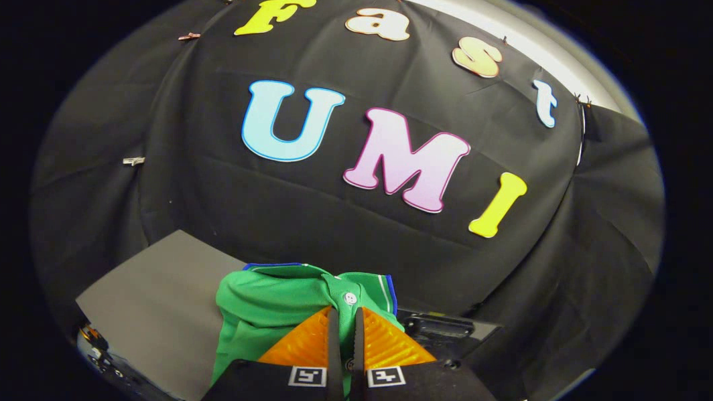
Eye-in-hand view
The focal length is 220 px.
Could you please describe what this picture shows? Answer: A gripper with orange fingers is at a green garment with blue edging beside a flat grey surface, in front of a black cloth backdrop decorated with colourful letters.
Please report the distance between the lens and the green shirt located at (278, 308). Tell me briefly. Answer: Maybe 118 millimetres.
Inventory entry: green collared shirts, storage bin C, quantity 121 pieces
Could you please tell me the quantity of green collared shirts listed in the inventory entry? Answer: The entry lists 121 pieces.
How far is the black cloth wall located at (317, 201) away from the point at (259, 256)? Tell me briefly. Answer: About 367 millimetres.
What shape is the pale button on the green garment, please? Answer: The button is round.
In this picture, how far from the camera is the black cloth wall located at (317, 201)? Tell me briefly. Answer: Looks like 730 millimetres.
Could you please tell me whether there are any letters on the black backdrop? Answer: Yes, there are.
